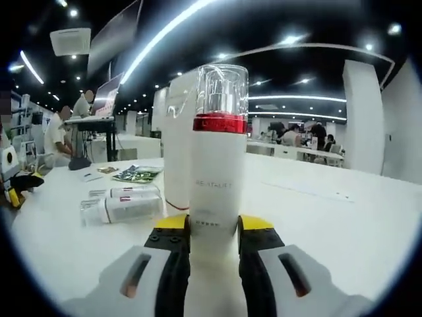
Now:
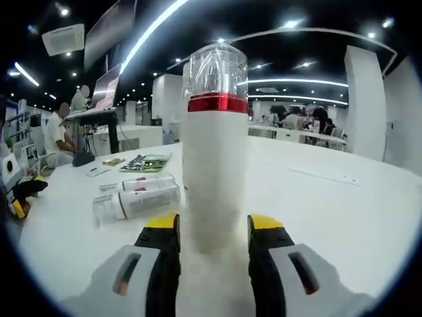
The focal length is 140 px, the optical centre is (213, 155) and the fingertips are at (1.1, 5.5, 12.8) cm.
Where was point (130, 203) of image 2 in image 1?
[114, 209]
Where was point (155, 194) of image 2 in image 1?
[138, 203]
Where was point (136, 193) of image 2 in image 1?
[120, 201]
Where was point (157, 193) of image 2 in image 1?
[139, 202]
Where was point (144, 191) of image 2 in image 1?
[129, 199]
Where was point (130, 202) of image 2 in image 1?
[114, 208]
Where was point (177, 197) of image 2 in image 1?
[159, 208]
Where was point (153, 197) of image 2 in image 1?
[136, 206]
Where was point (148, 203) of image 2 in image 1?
[130, 211]
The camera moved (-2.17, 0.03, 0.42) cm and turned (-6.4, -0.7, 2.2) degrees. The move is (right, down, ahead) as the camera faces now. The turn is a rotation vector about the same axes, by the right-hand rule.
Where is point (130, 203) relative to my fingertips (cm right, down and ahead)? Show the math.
In image 1: (114, 209)
Lens distortion: too large to triangulate
Depth ≈ 13.5 cm
Right of the camera ≈ -9.7 cm
Down from the camera ≈ 5.6 cm
From the fingertips = (right, down, depth) − fingertips = (-9.7, 5.6, 13.5) − (1.1, 5.5, 12.8) = (-10.8, 0.1, 0.7) cm
Between the fingers? no
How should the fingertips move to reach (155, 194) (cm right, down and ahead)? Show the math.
In image 1: (138, 203)
Lens distortion: too large to triangulate
Depth ≈ 15.8 cm
Right of the camera ≈ -7.2 cm
Down from the camera ≈ 4.9 cm
From the fingertips = (right, down, depth) − fingertips = (-7.2, 4.9, 15.8) − (1.1, 5.5, 12.8) = (-8.3, -0.6, 3.0) cm
Between the fingers? no
